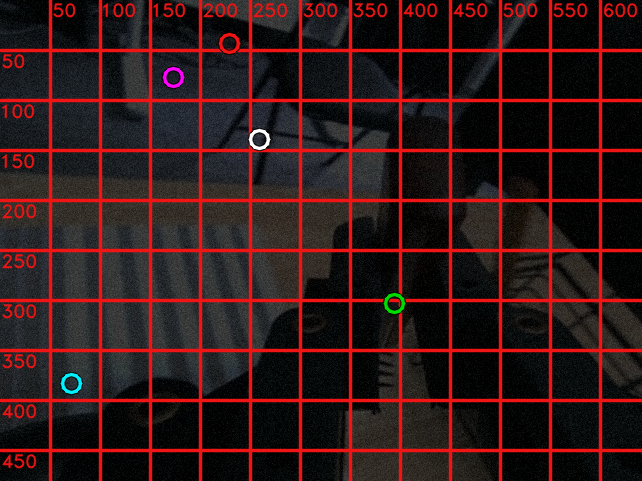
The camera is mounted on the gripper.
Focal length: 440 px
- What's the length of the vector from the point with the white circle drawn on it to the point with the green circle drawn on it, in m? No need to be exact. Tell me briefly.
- Close to 1.6 metres.
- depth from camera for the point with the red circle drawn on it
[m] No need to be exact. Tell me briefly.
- That's 2.0 metres.
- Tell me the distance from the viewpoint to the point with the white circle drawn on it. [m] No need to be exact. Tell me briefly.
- 1.6 metres, roughly.
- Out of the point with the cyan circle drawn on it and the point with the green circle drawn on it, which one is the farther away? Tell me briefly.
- The farther one is the point with the cyan circle drawn on it.
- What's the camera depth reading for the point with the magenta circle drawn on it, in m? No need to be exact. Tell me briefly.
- Somewhere near 1.7 metres.
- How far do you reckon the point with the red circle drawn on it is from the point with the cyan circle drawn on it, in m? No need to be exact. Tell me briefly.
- The distance is about 2.1 metres.
